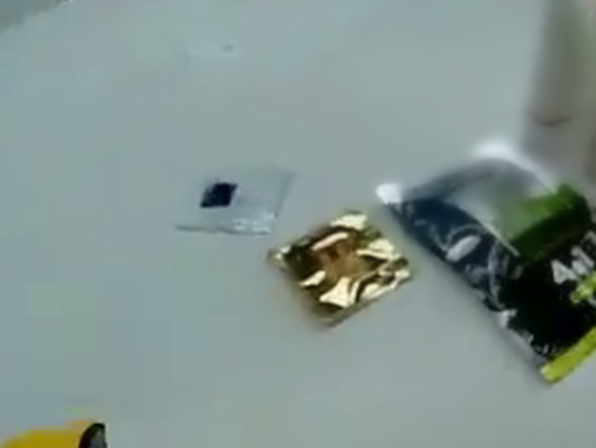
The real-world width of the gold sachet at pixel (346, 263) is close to 5.7 centimetres.
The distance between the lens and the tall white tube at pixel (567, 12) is 24.9 centimetres.
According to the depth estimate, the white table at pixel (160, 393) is 21.2 centimetres from the camera.
